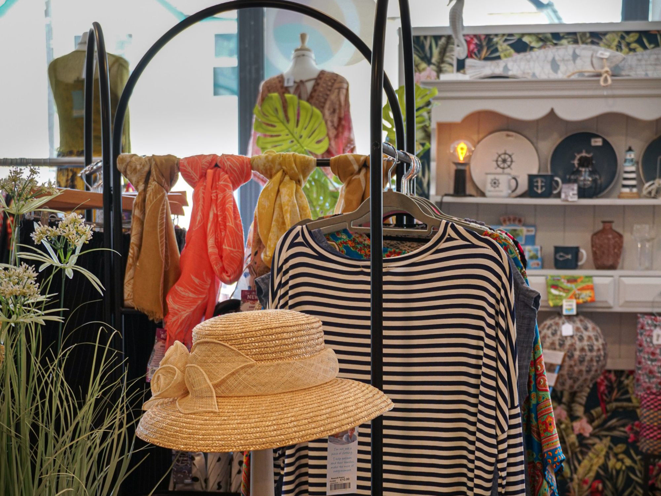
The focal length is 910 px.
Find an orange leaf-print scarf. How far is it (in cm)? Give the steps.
Location: (207, 240)
Endpoints: (187, 345), (225, 154)
Size in the image = sqrt((225 - 187)**2 + (345 - 154)**2) = 195 px
Actual size ~ 43.3 cm
Distance from the camera = focal length * actual size / size in the image = 910 * 43.3 / 195 = 202.1 cm
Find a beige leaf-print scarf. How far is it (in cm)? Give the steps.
Location: (150, 233)
Endpoints: (150, 318), (151, 155)
Size in the image = sqrt((151 - 150)**2 + (318 - 155)**2) = 163 px
Actual size ~ 36.4 cm
Distance from the camera = focal length * actual size / size in the image = 910 * 36.4 / 163 = 203.2 cm
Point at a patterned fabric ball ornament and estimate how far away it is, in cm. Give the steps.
Location: (575, 350)
Endpoints: (562, 315), (589, 385)
Size in the image = sqrt((589 - 562)**2 + (385 - 315)**2) = 75 px
Actual size ~ 25.6 cm
Distance from the camera = focal length * actual size / size in the image = 910 * 25.6 / 75 = 310.6 cm
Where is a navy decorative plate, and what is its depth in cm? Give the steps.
Location: (583, 148)
Endpoints: (553, 150), (616, 165)
Size in the image = sqrt((616 - 553)**2 + (165 - 150)**2) = 65 px
Actual size ~ 23.6 cm
Distance from the camera = focal length * actual size / size in the image = 910 * 23.6 / 65 = 330.4 cm
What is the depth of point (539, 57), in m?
3.264
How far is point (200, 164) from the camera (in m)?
2.034
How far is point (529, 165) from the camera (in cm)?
330.5
